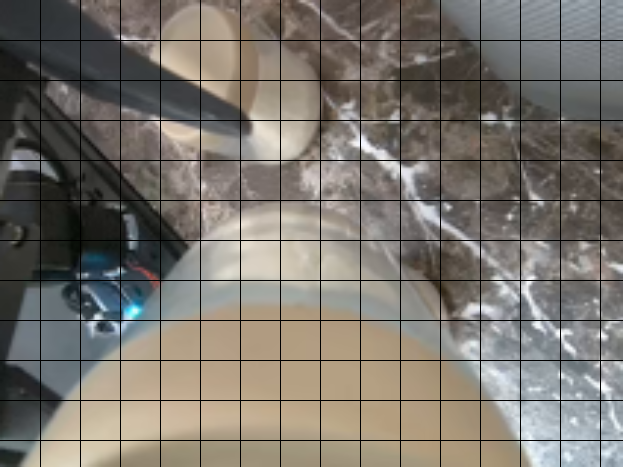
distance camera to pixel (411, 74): 13.4 inches
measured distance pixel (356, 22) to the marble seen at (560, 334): 9.6 inches
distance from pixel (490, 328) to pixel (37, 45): 11.2 inches
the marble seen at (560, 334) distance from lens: 11.4 inches
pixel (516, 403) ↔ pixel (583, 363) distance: 1.7 inches
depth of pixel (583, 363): 11.1 inches
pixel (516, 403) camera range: 11.8 inches
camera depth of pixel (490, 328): 12.1 inches
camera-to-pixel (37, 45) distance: 4.5 inches
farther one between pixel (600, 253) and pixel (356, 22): pixel (356, 22)
